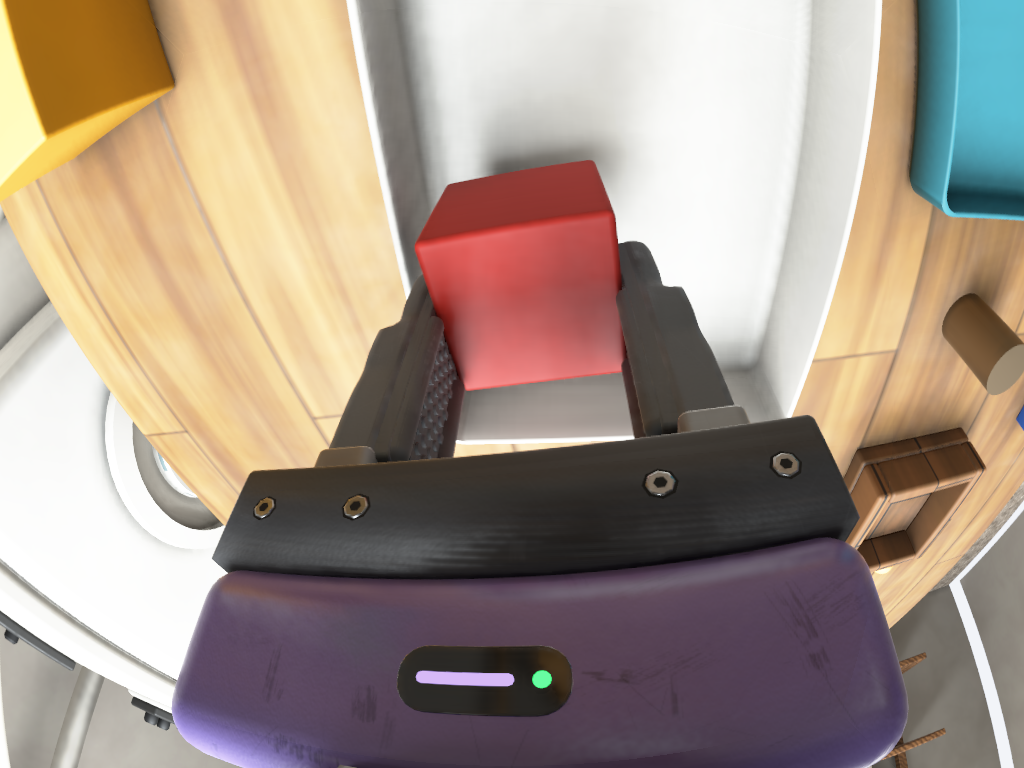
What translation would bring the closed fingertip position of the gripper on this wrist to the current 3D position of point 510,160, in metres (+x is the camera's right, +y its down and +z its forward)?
(-0.008, -0.059, 0.026)

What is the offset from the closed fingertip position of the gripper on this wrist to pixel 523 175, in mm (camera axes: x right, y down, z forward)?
(-4, -36, -10)

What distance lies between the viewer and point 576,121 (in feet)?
0.541

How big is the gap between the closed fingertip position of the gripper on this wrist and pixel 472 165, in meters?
0.069

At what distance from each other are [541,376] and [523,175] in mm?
63

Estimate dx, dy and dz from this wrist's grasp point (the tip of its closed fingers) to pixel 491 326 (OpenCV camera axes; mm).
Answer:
(-13, 13, -21)

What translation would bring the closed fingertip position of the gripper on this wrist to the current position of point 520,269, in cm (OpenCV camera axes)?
(-0.5, 0.0, -3.3)

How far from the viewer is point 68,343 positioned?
2.009 ft

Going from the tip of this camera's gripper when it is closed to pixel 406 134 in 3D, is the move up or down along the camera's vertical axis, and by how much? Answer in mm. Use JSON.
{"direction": "up", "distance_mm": 61}

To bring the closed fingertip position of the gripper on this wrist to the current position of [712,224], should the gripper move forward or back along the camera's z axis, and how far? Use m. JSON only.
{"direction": "forward", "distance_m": 0.037}

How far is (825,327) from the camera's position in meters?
0.220

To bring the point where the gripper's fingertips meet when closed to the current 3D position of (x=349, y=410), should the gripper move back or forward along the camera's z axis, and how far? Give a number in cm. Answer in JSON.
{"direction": "back", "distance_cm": 5.0}

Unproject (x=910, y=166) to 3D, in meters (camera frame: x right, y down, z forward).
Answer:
(0.183, -0.100, 0.154)

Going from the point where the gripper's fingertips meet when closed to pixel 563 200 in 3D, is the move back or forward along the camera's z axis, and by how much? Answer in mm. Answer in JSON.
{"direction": "back", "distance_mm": 34}

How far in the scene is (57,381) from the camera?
584 millimetres

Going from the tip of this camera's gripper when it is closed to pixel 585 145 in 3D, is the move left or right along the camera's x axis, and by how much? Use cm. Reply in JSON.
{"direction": "right", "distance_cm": 2.1}

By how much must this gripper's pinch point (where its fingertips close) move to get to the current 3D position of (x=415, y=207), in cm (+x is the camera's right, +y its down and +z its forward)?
(-4.3, -3.7, 1.8)

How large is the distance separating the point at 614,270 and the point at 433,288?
0.046 m

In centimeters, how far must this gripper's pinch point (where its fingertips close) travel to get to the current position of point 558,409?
8.5

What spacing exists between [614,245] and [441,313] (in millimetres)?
48
